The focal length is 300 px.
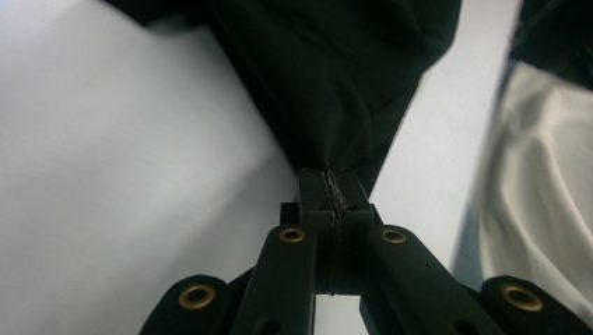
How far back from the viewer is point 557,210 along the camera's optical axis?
253 mm

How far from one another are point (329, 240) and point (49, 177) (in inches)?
3.34

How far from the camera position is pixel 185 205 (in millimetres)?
104

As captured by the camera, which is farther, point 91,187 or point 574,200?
point 574,200

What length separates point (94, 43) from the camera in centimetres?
10.3

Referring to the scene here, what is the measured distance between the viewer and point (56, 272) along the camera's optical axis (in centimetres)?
8.5

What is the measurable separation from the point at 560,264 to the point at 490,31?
203mm

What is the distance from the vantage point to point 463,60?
184mm

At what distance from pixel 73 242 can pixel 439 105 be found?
0.173 m

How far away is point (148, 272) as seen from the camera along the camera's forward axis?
0.096 m

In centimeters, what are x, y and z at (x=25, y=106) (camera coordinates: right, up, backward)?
(-8.1, 1.8, -9.1)

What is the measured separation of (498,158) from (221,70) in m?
0.276

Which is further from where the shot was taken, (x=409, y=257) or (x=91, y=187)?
(x=91, y=187)

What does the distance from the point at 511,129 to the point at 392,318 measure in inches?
11.67

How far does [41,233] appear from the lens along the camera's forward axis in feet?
0.282

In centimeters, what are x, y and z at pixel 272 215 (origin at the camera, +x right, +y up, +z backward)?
(-0.8, -1.6, -10.0)

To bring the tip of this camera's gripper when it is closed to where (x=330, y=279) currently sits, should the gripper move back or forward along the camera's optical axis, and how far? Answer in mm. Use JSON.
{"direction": "back", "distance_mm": 30}

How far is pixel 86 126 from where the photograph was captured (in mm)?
96

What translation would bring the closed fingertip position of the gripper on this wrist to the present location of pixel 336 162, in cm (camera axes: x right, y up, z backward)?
(0.6, 0.8, -0.7)

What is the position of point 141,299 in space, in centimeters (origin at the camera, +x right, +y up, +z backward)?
(-4.8, -4.1, -9.4)

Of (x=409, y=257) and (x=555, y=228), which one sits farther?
(x=555, y=228)

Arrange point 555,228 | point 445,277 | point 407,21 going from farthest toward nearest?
point 555,228 > point 407,21 > point 445,277

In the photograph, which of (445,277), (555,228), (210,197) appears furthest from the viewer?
(555,228)

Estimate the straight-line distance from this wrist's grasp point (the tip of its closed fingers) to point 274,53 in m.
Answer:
0.054

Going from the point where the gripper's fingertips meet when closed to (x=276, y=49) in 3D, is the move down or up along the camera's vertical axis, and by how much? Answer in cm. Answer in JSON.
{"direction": "up", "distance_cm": 5.2}

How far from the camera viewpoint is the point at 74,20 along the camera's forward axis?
10.2cm

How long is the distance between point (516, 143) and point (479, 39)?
124 millimetres
